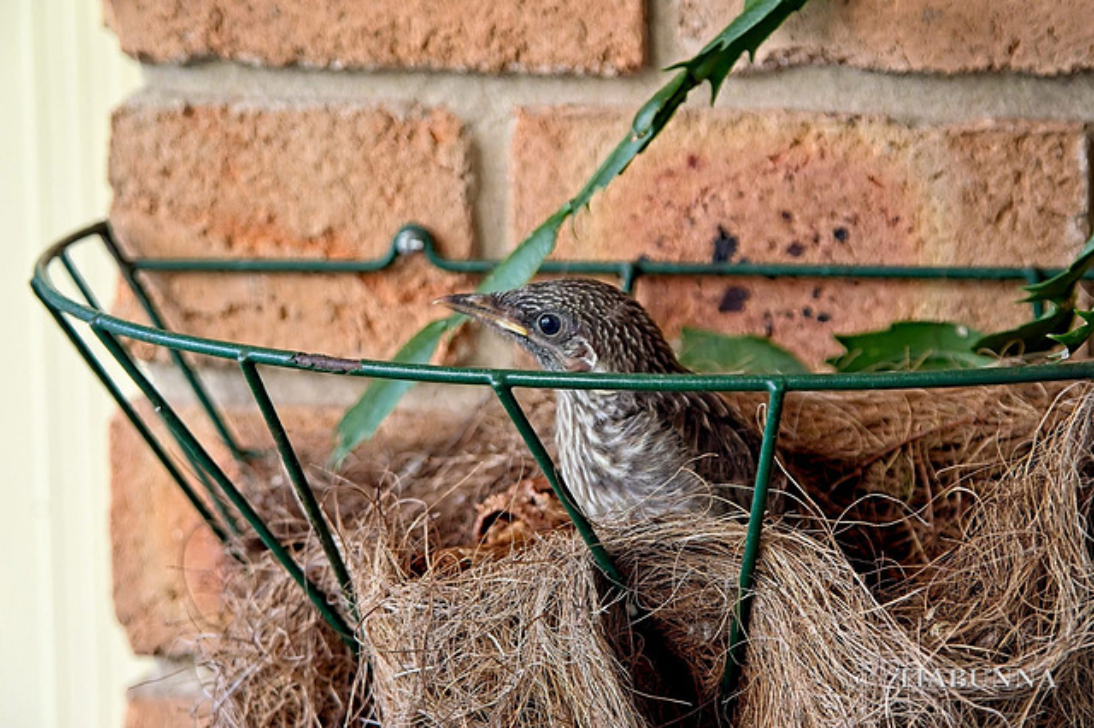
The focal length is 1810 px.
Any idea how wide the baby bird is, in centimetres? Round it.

6 centimeters.

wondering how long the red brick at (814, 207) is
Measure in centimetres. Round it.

22 centimeters.

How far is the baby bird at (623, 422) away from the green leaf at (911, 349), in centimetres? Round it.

11 centimeters.

